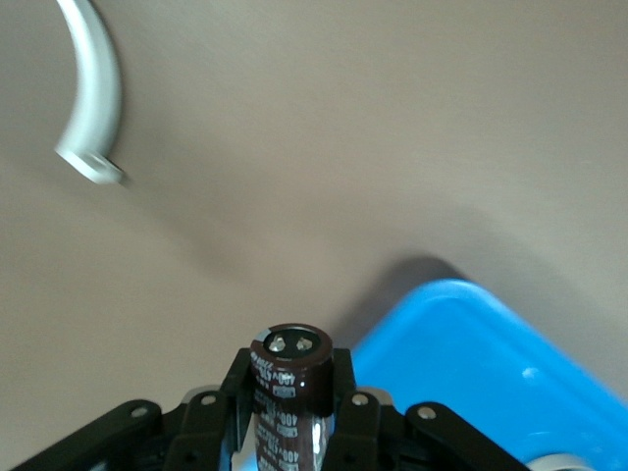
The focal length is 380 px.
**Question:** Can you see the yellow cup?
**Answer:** Nope

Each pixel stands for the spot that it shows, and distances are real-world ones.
**Question:** How distant is point x=336, y=66 from point x=416, y=59?
**Answer:** Approx. 2.0in

**Question:** Locate the capacitor and estimate the distance from the camera (inches).
**Answer:** x=290, y=393, 5.0in

